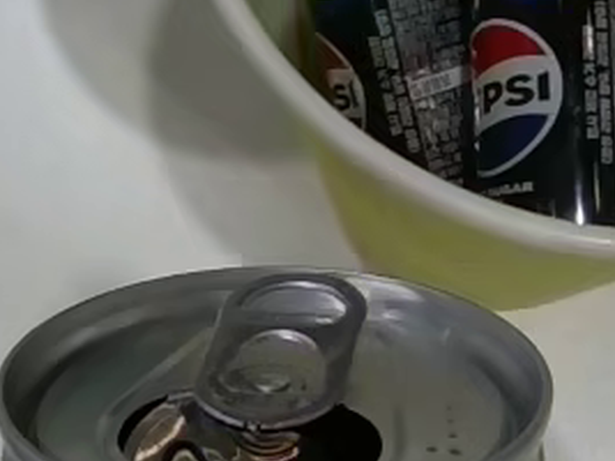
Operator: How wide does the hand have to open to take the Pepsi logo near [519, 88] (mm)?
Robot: 27
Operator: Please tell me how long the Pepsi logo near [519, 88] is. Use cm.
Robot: 4.1
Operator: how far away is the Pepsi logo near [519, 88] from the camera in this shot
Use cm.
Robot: 27.0
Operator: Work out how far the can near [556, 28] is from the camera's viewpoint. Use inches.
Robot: 10.5
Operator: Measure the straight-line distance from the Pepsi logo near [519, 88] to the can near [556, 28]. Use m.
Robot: 0.020
